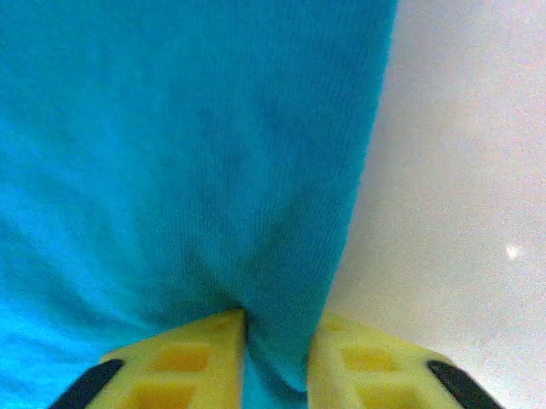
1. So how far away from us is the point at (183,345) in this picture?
Somewhere near 72mm.
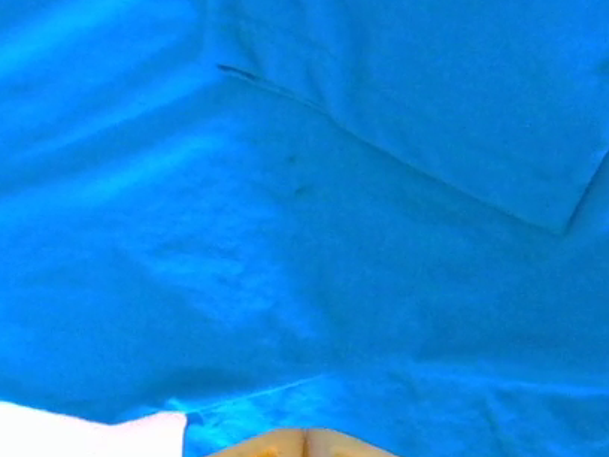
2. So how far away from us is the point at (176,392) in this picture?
Somewhere near 270mm.
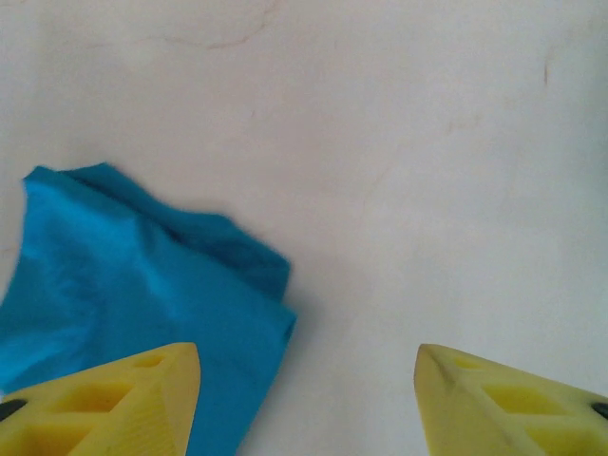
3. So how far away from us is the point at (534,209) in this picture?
Somewhere near 239mm.
